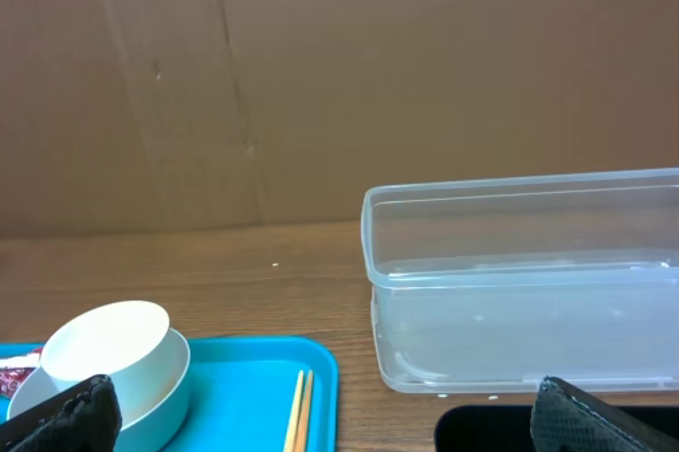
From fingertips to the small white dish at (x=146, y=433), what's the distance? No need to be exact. 24 cm
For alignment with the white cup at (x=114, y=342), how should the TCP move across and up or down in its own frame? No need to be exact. left 14 cm, down 11 cm
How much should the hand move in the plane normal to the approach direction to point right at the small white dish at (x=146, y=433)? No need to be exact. left 12 cm, down 16 cm
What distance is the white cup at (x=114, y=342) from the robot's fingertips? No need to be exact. 24 cm
